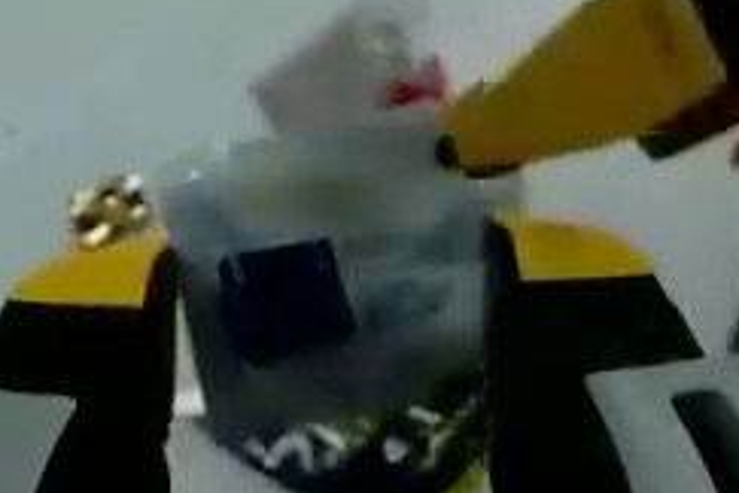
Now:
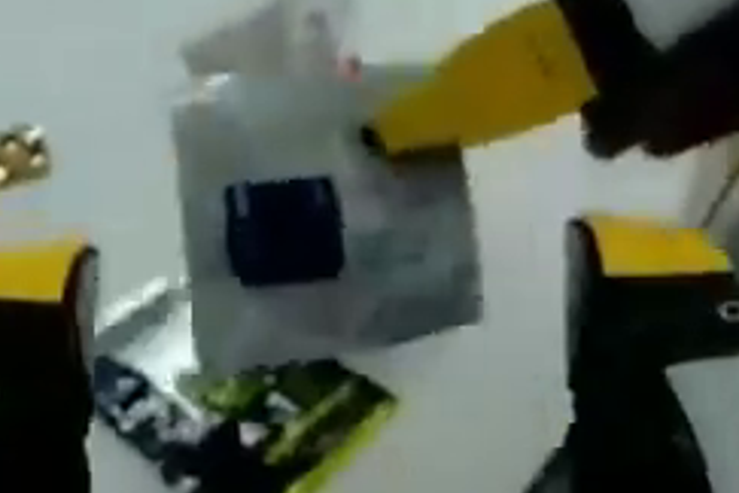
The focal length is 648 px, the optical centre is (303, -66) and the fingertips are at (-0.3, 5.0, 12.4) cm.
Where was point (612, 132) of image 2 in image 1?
[701, 120]
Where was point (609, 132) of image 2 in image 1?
[696, 121]
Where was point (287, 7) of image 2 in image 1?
[355, 21]
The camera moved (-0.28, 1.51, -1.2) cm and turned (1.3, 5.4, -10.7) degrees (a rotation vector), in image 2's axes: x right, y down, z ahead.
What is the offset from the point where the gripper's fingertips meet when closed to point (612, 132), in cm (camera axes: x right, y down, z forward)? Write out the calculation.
Match in image 1: (701, 120)
Lens distortion: too large to triangulate
Depth ≈ 15.7 cm
Right of the camera ≈ 8.5 cm
Down from the camera ≈ 5.4 cm
Offset = (right, down, depth) - fingertips = (8.5, 5.4, 15.7) - (-0.3, 5.0, 12.4) = (8.8, 0.4, 3.3) cm
If I closed now, would that point be between the fingertips? no
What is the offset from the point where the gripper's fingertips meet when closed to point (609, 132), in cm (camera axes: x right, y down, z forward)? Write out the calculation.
Match in image 1: (696, 121)
Lens distortion: too large to triangulate
Depth ≈ 15.7 cm
Right of the camera ≈ 8.4 cm
Down from the camera ≈ 5.4 cm
Offset = (right, down, depth) - fingertips = (8.4, 5.4, 15.7) - (-0.3, 5.0, 12.4) = (8.7, 0.4, 3.3) cm
If I closed now, would that point be between the fingertips? no
